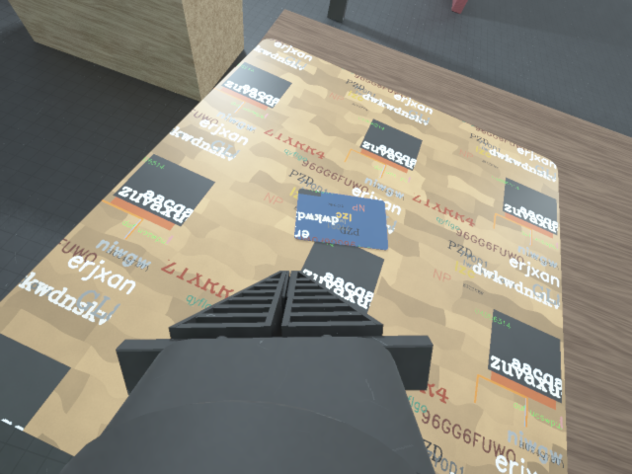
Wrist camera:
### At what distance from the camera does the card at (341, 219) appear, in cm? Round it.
27 centimeters

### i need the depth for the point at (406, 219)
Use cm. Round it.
28 centimeters

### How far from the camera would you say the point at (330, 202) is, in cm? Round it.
27 centimeters

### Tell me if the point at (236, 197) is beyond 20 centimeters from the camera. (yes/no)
yes

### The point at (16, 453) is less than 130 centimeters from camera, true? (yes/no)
yes

